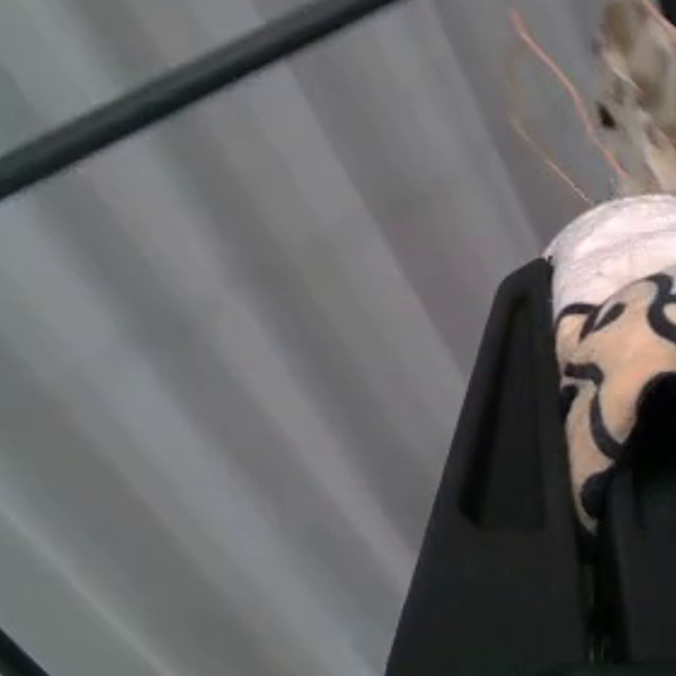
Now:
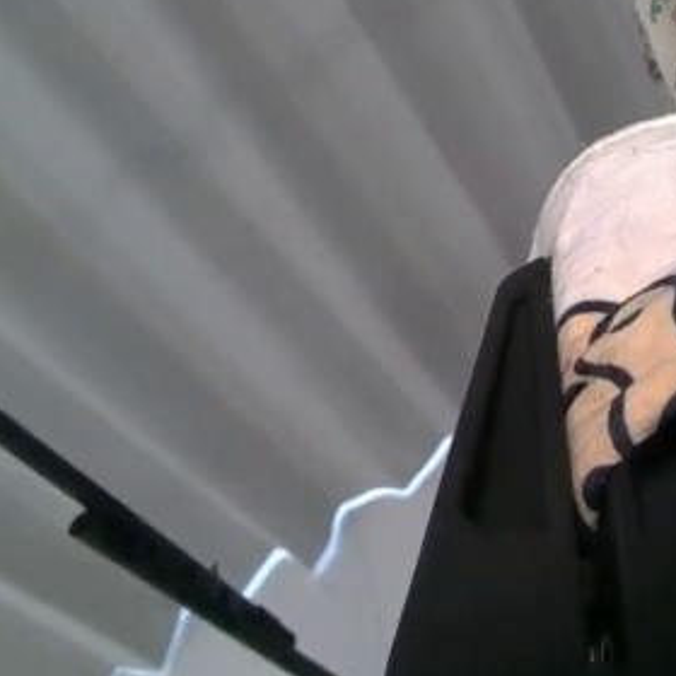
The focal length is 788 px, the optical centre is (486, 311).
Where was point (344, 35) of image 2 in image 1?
[358, 225]
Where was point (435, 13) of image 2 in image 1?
[446, 210]
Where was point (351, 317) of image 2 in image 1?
[340, 496]
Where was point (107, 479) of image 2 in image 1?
[66, 655]
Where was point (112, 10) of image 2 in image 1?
[144, 192]
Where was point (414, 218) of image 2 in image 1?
[411, 400]
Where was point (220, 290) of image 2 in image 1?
[211, 462]
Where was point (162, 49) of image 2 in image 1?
[186, 229]
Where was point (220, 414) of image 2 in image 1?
[195, 590]
